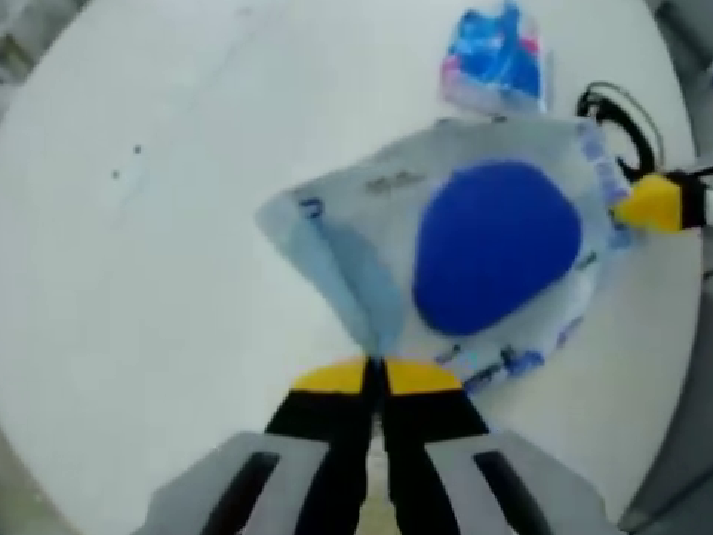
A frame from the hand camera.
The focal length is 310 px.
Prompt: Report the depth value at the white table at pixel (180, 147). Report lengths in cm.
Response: 23.1 centimetres.

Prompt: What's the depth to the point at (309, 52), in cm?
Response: 24.2 centimetres.

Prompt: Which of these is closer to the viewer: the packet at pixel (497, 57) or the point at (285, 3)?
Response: The packet at pixel (497, 57).

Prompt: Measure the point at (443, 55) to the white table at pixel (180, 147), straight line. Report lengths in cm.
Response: 25.7 centimetres.

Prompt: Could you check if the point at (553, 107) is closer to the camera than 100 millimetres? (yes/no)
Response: No.

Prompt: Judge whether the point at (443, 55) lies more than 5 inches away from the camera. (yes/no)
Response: Yes.

